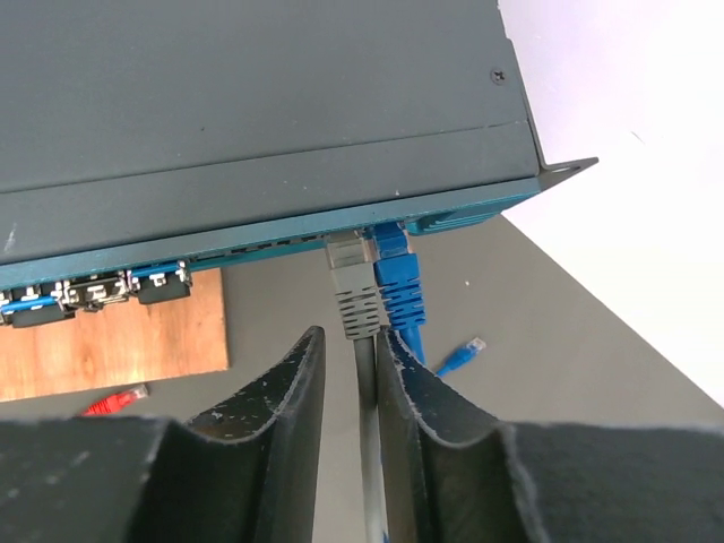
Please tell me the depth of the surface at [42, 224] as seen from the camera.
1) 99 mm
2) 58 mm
1

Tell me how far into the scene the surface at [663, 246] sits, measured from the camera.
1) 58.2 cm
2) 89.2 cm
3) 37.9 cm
3

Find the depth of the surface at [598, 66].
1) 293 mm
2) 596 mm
1

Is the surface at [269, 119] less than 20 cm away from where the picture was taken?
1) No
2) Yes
2

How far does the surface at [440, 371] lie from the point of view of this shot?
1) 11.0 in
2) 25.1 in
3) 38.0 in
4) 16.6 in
4

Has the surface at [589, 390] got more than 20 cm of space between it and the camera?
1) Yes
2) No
1

